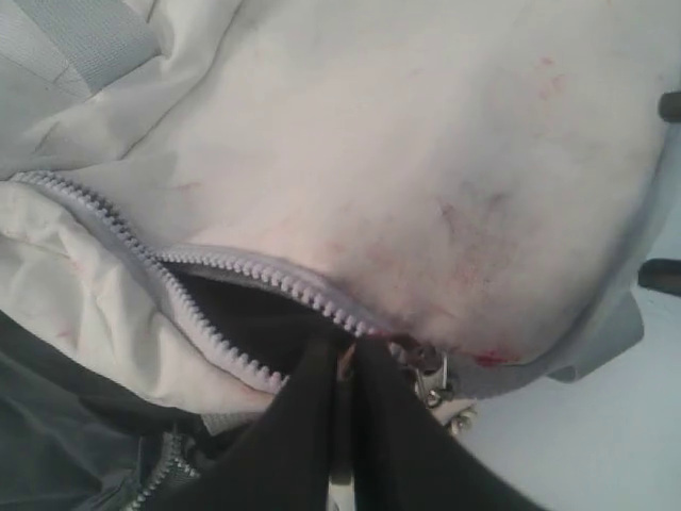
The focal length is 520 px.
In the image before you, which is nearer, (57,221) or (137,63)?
(57,221)

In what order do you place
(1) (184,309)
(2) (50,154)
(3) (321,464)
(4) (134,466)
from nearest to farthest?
1. (3) (321,464)
2. (1) (184,309)
3. (2) (50,154)
4. (4) (134,466)

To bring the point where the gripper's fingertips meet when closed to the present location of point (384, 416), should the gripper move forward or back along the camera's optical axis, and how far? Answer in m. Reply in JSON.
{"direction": "back", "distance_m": 0.036}

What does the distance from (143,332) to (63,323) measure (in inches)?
1.17

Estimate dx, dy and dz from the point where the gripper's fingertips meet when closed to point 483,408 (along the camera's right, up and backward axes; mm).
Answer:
(86, -75, -201)

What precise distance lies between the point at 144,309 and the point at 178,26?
14.6cm

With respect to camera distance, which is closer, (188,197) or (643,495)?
(188,197)

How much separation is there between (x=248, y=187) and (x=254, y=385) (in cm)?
10.1

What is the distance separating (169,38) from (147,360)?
0.514 ft

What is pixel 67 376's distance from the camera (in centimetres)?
24.5

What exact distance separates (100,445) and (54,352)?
5.6 cm

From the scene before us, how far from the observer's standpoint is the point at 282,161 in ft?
0.741

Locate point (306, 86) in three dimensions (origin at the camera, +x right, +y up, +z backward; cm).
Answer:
(-1.5, 6.9, -24.7)

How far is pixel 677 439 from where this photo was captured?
34.0cm

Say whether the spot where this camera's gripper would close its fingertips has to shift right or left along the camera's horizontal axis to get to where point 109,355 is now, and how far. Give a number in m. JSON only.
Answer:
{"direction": "left", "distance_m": 0.069}

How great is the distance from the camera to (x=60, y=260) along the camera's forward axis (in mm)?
166

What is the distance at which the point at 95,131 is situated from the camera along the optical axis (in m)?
0.219

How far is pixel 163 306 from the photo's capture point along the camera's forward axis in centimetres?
16.0

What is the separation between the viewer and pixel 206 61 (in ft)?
0.805

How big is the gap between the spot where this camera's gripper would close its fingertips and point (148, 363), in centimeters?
6.5

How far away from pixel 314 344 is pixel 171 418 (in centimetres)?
18.6

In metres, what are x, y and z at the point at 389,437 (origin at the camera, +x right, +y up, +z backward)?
(0.007, -0.030, -0.077)

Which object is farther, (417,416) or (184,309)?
(184,309)

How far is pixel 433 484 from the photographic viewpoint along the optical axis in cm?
6.6

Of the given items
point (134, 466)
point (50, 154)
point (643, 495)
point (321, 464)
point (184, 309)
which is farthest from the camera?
point (643, 495)

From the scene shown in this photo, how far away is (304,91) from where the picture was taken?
0.246m

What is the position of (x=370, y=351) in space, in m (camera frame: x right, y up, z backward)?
(0.006, -0.024, -0.107)
